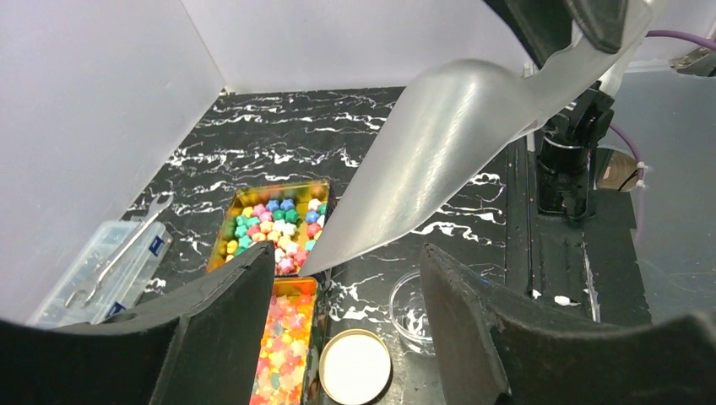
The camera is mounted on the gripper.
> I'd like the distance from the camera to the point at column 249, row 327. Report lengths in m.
About 0.113 meters.
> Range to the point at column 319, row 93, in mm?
About 858 millimeters.
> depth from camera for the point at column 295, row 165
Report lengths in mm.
About 701 millimeters.
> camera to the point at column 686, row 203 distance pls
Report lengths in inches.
About 18.6 inches.
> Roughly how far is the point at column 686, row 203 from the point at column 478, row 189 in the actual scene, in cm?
About 26.2 centimeters.
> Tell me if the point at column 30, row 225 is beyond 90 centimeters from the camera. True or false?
False.
